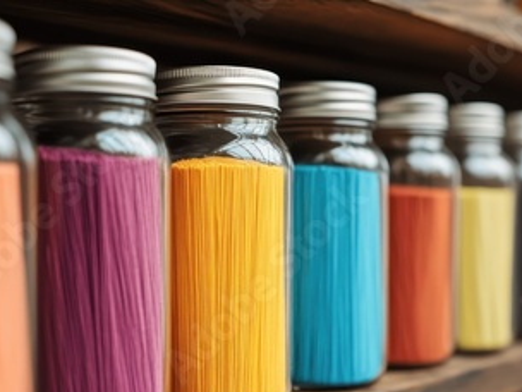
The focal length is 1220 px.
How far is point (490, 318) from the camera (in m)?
0.656
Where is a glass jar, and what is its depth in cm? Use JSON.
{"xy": [98, 243], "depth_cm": 44.3}
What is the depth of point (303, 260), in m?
0.546
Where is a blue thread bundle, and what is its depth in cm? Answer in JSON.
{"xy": [337, 277], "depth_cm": 54.7}
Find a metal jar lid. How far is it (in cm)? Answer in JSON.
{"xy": [84, 71], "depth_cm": 44.4}
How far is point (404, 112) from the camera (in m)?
0.612
